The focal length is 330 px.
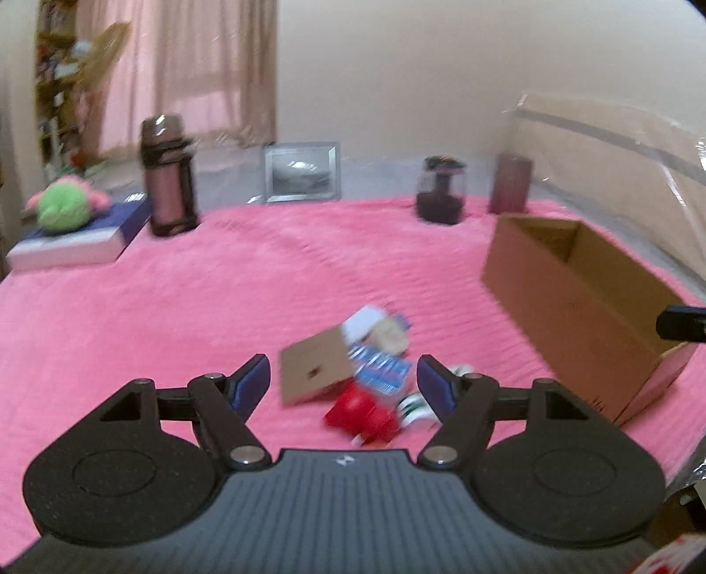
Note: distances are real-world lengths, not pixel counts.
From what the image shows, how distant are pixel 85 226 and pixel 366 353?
737mm

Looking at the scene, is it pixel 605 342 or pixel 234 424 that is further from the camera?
pixel 605 342

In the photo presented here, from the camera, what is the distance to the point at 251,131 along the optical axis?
6.174ft

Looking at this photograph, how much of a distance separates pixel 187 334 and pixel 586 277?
685 mm

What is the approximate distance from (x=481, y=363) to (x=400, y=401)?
0.132 m

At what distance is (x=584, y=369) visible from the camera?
0.300 metres

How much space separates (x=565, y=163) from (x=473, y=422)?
161.6cm

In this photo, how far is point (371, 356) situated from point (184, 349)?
0.803 feet

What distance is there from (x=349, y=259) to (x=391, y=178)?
0.690m

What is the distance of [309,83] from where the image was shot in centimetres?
124.1

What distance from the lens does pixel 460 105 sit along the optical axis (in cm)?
141.3

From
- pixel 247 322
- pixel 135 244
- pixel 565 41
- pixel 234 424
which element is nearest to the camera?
pixel 234 424

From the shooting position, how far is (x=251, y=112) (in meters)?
1.821

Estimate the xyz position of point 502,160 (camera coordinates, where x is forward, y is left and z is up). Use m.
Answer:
(0.801, -0.442, 0.331)

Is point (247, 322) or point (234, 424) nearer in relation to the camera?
point (234, 424)

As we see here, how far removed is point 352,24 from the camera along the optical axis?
1129 mm

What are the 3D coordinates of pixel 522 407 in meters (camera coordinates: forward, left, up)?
(0.084, -0.054, -0.039)

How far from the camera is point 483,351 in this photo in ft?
1.319

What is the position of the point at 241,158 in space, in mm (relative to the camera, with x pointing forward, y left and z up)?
(1644, 557, 658)

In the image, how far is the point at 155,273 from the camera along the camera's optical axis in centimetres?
55.7

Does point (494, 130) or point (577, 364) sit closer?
point (577, 364)

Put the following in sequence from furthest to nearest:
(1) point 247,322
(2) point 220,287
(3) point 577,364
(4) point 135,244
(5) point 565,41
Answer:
(5) point 565,41 > (4) point 135,244 > (2) point 220,287 > (1) point 247,322 > (3) point 577,364

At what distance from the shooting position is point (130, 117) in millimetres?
1664
